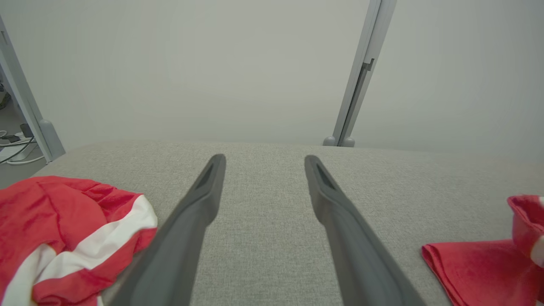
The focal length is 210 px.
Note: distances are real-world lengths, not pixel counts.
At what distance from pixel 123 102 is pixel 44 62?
0.233 meters

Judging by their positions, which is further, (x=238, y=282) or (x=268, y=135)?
(x=268, y=135)

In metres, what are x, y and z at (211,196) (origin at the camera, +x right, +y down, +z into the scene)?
(-0.023, 0.019, 0.080)

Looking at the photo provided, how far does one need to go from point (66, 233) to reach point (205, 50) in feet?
1.713

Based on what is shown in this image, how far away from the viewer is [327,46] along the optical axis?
22.39 inches

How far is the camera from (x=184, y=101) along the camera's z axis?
644 millimetres

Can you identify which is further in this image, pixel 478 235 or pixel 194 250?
pixel 478 235

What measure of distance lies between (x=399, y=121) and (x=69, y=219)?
826mm

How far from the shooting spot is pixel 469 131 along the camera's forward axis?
71.8 centimetres

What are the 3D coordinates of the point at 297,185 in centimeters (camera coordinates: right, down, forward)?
(4.0, 5.5, 30.1)

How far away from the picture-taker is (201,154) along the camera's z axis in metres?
0.363

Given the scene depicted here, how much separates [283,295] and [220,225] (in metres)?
0.097

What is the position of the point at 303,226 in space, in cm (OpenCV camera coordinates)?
(3.8, 9.1, 23.7)

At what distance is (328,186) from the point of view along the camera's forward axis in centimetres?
8.4

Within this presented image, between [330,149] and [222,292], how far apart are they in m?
0.313

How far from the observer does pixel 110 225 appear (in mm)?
183

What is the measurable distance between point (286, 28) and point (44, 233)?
59.4cm

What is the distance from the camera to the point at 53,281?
14.1cm

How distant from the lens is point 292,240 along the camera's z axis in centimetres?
22.1

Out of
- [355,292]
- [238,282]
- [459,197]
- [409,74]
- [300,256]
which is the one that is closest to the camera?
[355,292]

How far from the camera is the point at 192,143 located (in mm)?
404

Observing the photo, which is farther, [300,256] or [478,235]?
[478,235]

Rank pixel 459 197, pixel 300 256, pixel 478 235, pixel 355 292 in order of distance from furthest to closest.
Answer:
pixel 459 197
pixel 478 235
pixel 300 256
pixel 355 292
